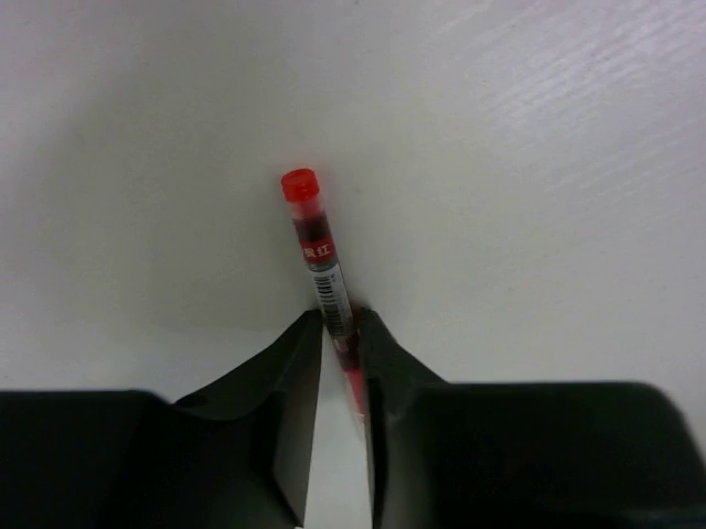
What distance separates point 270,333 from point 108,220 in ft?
0.208

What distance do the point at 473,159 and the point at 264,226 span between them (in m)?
0.062

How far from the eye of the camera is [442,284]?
14.4 cm

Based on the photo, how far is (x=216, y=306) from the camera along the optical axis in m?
0.146

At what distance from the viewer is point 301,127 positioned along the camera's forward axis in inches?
4.32

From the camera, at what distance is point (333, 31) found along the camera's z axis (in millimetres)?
97

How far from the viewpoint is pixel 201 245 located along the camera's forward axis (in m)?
0.131

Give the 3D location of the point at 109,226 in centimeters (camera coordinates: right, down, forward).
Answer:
(-7.2, -1.1, 12.5)

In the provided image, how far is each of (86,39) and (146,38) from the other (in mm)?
13

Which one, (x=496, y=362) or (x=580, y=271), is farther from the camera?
(x=496, y=362)

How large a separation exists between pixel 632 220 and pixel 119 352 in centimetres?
18.0

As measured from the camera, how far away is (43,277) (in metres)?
0.136

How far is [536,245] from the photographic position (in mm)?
135

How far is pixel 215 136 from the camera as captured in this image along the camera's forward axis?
0.362 feet

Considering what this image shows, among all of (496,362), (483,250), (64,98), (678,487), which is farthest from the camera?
(496,362)

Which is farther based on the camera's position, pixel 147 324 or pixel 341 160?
pixel 147 324

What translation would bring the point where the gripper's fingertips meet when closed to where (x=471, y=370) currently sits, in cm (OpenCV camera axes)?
(5.2, 2.4, 2.3)

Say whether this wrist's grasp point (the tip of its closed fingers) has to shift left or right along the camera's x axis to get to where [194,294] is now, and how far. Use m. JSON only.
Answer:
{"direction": "left", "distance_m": 0.047}

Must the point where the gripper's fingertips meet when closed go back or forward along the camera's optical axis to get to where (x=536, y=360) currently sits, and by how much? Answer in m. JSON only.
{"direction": "forward", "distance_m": 0.020}

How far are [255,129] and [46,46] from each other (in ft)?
0.158

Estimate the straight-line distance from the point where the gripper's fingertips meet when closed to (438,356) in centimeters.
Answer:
4.5

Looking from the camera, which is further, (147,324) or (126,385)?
(126,385)

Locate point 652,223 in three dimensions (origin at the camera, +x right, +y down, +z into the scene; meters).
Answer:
(0.091, -0.013, 0.132)

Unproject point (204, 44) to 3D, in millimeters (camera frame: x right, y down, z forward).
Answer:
(-35, -50, 97)

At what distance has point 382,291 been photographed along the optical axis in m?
0.145

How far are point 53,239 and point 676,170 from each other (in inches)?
7.17

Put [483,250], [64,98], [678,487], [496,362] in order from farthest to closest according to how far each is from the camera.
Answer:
1. [496,362]
2. [483,250]
3. [64,98]
4. [678,487]
